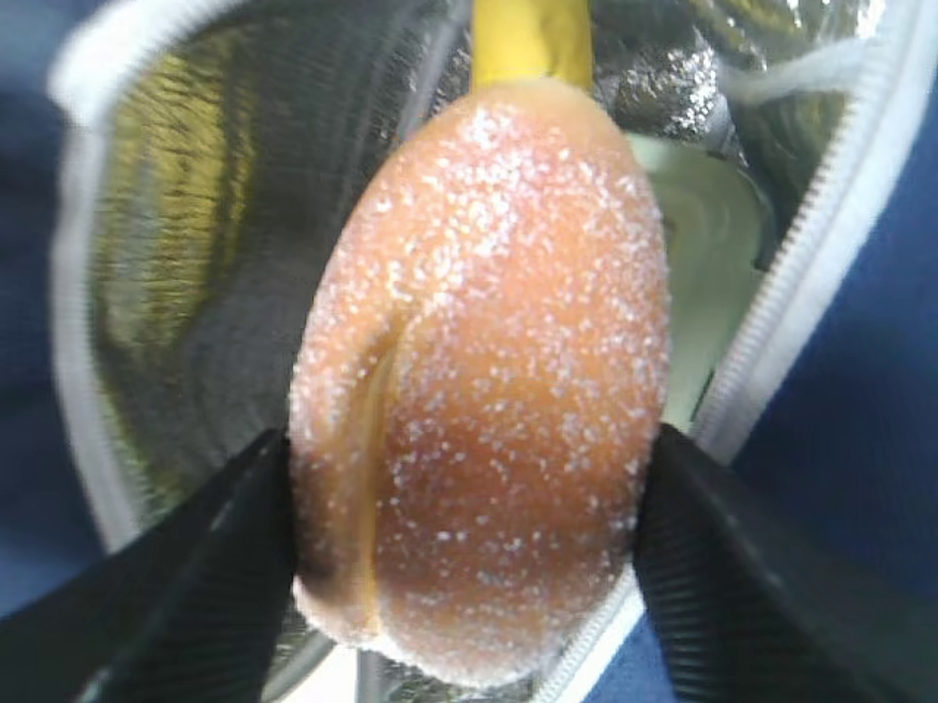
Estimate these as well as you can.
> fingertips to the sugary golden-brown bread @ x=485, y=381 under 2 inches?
Yep
